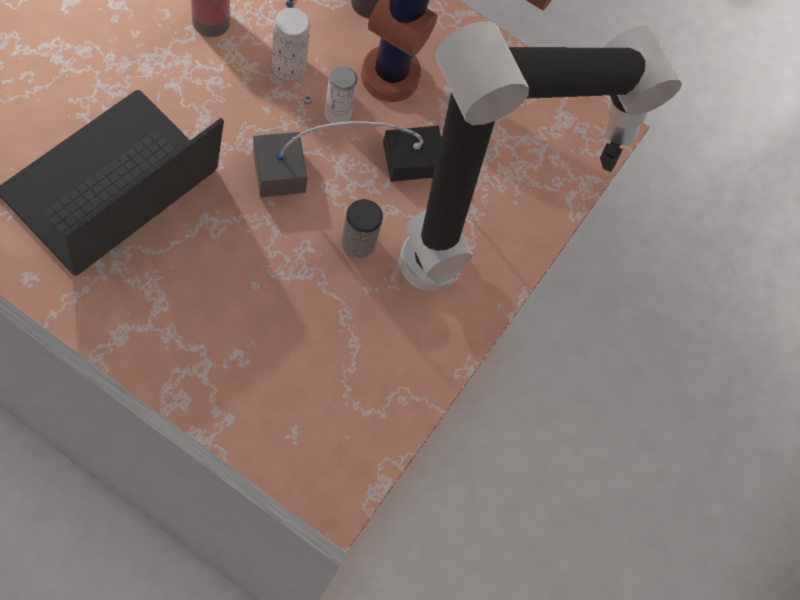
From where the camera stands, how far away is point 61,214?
1.96 meters

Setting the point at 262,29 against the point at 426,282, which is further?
the point at 262,29

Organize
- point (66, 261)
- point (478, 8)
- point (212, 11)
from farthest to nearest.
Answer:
point (478, 8)
point (212, 11)
point (66, 261)

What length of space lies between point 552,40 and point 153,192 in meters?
1.60

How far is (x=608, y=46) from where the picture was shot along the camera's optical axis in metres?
1.63

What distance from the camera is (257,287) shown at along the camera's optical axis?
197.7cm

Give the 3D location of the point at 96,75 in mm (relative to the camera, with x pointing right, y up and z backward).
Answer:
(-588, 435, -2092)

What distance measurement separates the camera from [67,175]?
6.542ft

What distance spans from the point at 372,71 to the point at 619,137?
574 millimetres

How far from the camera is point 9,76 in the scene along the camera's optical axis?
2.06m

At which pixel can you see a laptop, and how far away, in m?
(103, 174), 2.004 m

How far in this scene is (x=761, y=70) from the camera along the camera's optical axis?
3.16m

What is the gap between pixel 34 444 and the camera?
97.91 inches

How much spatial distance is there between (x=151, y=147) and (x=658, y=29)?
68.51 inches

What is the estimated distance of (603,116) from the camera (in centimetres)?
221.6

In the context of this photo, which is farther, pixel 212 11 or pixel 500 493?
pixel 500 493

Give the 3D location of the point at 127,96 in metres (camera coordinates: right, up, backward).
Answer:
(-0.522, 0.390, -2.071)

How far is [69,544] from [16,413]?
316 millimetres
